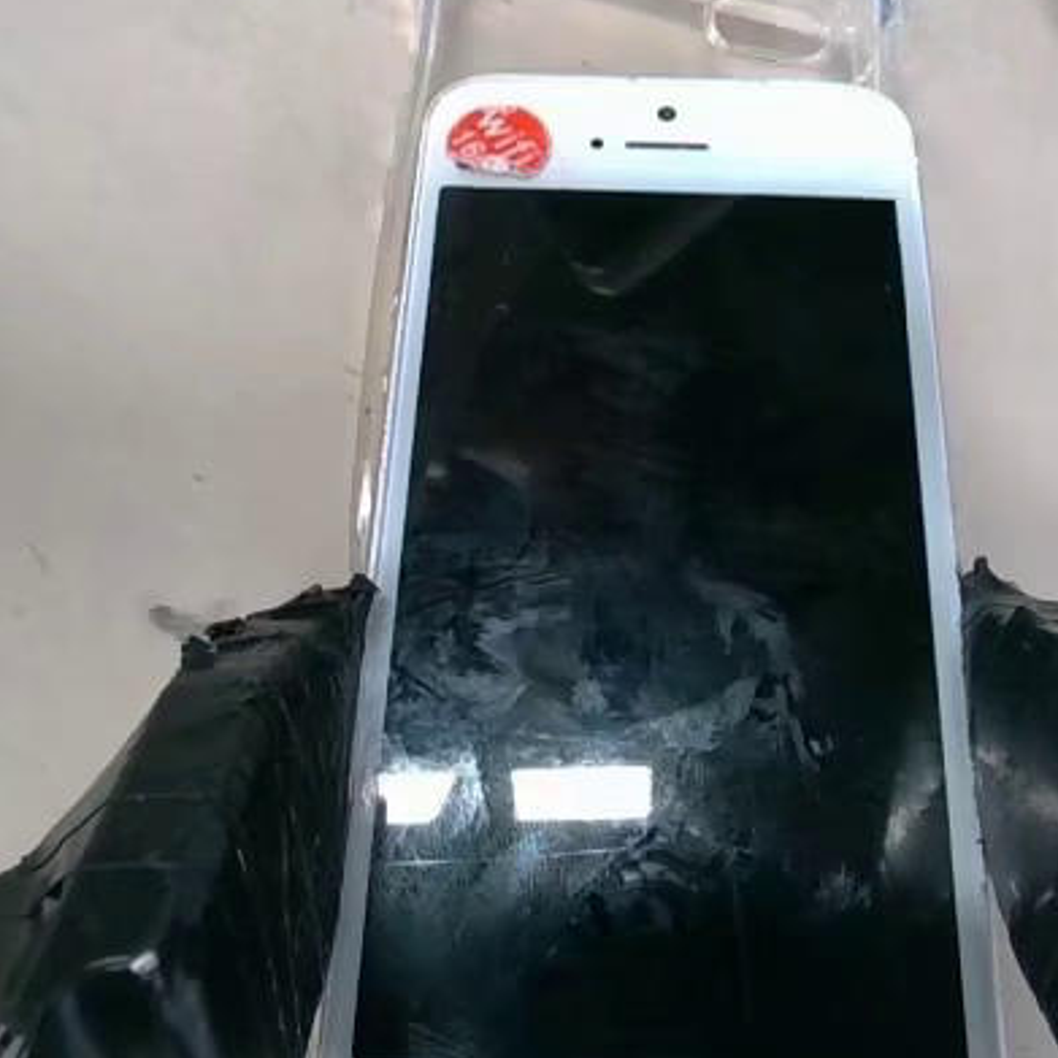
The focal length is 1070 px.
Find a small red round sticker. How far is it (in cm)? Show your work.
Pixel: (501, 139)
Edges: (447, 142), (550, 142)
Size in pixels = 550 - 447 = 103 px
Actual size ≈ 1.1 cm
Depth = focal length * actual size / size in pixels = 1070 * 1.1 / 103 = 11.4 cm
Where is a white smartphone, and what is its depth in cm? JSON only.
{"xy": [664, 945], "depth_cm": 8.6}
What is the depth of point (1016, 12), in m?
0.140
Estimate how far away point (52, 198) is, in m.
0.118
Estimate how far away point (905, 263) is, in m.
0.110
